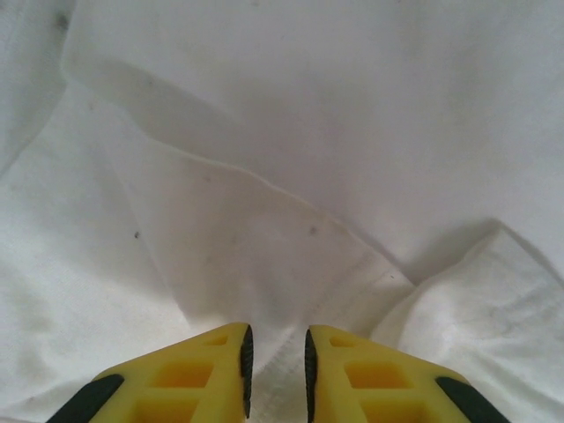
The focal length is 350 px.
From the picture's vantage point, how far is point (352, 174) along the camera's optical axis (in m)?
0.098

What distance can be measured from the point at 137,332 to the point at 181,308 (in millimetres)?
18

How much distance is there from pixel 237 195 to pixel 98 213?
4.2 centimetres

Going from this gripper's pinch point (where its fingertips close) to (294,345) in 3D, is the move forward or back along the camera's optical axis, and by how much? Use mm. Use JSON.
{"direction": "forward", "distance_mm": 22}

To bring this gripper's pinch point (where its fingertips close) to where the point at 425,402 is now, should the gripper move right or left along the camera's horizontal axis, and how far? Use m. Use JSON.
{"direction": "right", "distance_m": 0.024}

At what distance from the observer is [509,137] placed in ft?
0.313

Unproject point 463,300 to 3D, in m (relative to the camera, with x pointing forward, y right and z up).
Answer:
(0.111, 0.061, -0.028)

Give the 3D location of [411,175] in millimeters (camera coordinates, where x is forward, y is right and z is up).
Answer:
(99, 38, 11)

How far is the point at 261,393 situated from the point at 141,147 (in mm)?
92

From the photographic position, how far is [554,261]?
0.351ft

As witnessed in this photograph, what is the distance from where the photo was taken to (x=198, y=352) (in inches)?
2.88

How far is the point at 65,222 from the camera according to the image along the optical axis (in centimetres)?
10.2

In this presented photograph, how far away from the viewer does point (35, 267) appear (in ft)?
0.350

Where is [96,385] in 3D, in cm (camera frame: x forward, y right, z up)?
(6.0, -3.2, -3.0)

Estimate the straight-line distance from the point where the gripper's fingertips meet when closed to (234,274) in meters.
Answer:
0.025

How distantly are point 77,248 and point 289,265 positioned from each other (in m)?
0.065

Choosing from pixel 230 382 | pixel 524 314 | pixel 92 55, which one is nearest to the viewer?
pixel 230 382

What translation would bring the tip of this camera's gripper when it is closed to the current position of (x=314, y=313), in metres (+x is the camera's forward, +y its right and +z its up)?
(0.018, 0.011, 0.002)

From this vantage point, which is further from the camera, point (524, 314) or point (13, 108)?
point (524, 314)

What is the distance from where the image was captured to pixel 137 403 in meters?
0.058

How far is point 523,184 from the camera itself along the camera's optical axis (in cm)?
9.9

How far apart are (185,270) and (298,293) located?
0.036m

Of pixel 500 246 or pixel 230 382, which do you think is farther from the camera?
pixel 500 246

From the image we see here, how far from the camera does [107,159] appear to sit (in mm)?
96

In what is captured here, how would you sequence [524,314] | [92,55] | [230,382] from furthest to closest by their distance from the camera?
[524,314]
[92,55]
[230,382]

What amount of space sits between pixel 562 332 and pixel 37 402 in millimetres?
184
